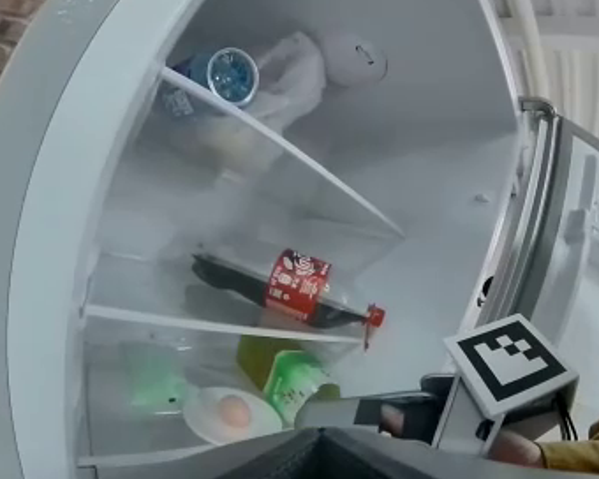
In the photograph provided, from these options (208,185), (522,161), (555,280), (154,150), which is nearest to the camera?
(555,280)

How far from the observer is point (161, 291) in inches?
18.47

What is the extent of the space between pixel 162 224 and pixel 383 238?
1.322 feet

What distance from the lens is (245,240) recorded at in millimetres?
433

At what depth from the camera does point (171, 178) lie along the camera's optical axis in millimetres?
469

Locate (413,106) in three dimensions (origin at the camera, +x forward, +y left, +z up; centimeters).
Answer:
(42.9, -18.9, 23.7)

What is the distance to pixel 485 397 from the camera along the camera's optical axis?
0.100 m

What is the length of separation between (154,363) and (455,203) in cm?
55.6

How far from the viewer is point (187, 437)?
0.273 meters

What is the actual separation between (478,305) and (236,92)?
400 millimetres

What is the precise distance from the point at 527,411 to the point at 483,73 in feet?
1.321

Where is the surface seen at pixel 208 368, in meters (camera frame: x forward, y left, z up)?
(0.474, 0.186, -0.250)

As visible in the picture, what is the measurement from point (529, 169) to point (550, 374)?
1.191ft

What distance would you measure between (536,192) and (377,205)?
0.276 meters

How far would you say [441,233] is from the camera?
15.70 inches

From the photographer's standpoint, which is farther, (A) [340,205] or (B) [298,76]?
(A) [340,205]

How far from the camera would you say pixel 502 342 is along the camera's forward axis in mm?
128

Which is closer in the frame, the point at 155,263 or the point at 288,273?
the point at 288,273

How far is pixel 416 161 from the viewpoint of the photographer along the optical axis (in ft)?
1.569

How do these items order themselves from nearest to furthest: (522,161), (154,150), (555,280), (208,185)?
(555,280)
(522,161)
(154,150)
(208,185)

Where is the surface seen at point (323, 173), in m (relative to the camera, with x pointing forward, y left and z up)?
(0.307, -0.026, 0.076)

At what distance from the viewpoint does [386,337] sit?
406 millimetres

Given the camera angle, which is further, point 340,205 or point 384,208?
point 340,205
